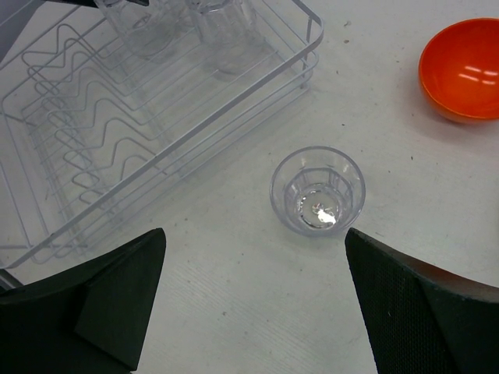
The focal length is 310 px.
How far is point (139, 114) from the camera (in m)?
0.445
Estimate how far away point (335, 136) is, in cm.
36.8
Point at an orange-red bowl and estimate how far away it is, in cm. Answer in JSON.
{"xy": [461, 70], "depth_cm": 32.6}
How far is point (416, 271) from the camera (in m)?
0.094
